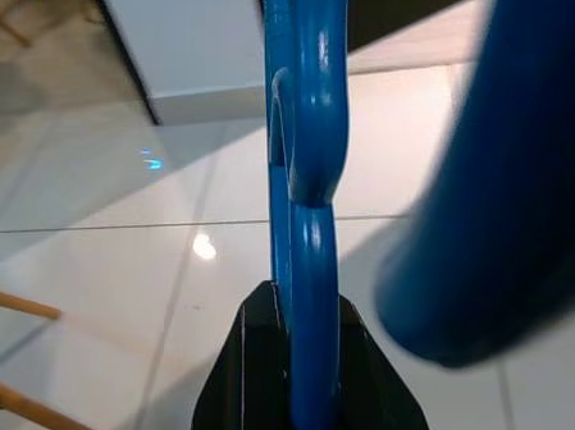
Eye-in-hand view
How far does pixel <483, 138> lie from the point of view of this shot, in cm? 10.2 centimetres
How far does the camera sit from pixel <319, 104>, in cm? 6.5 centimetres
If I'm looking through this camera, how far away is pixel <532, 126>, in cm? 9.2 centimetres
From this vantage point, how far off is pixel <313, 201>, in cm? 6.6 centimetres
What's the z-distance of pixel <299, 283> from the camera, in cm? 6.4 centimetres
Pixel <363, 362> vs pixel <518, 96>, which is nearer the lens? pixel <363, 362>
